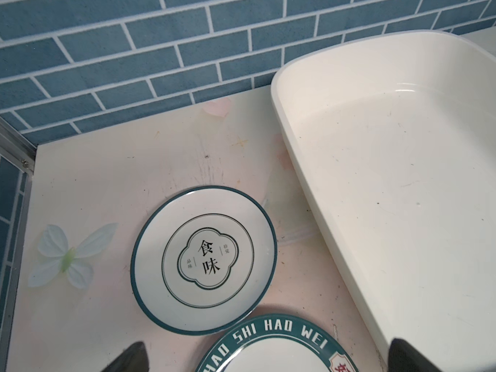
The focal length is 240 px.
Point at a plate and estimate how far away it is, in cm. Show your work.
Location: (204, 253)
Edges: (142, 229), (265, 291)
Size in the image = sqrt((265 - 142)^2 + (291 - 229)^2) = 138 px
Actual size ≈ 17.8 cm
Distance from the camera = focal length * actual size / size in the image = 240 * 17.8 / 138 = 31.0 cm
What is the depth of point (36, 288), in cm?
31.7
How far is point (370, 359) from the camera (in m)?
0.26
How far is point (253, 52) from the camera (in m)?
0.44
